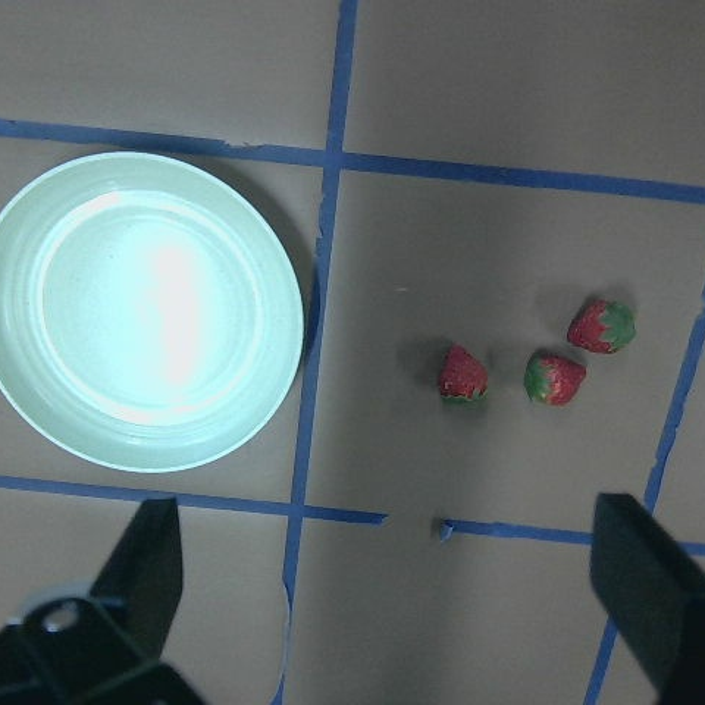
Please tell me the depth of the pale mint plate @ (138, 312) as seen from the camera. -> Roughly 42.6cm.
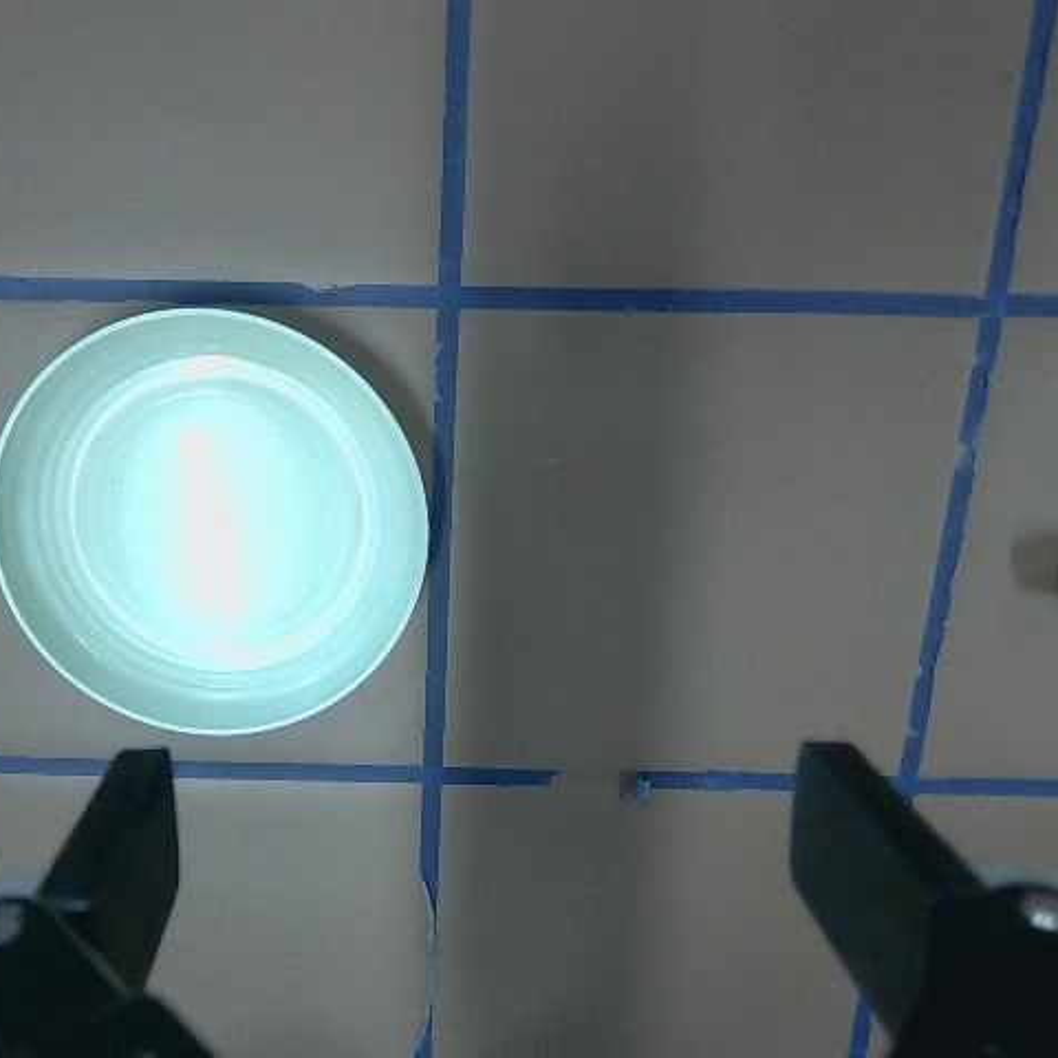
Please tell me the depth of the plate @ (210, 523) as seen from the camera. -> Roughly 47.7cm.
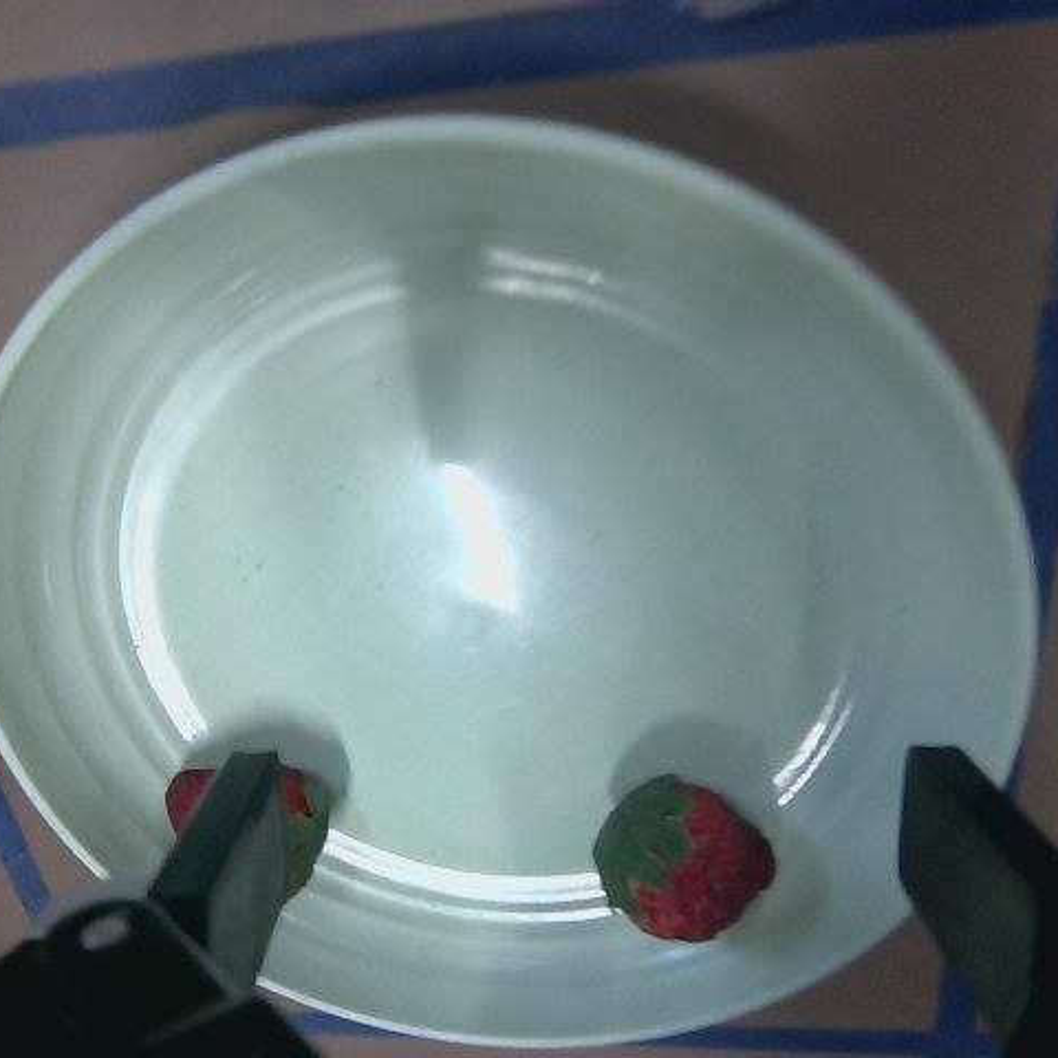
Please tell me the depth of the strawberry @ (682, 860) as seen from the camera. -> Roughly 20.2cm.
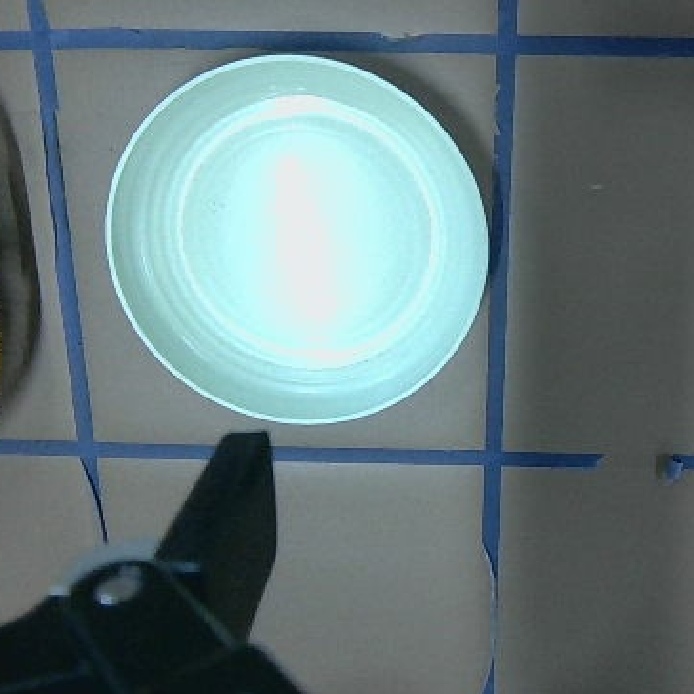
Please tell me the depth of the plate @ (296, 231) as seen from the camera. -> Roughly 47.4cm.
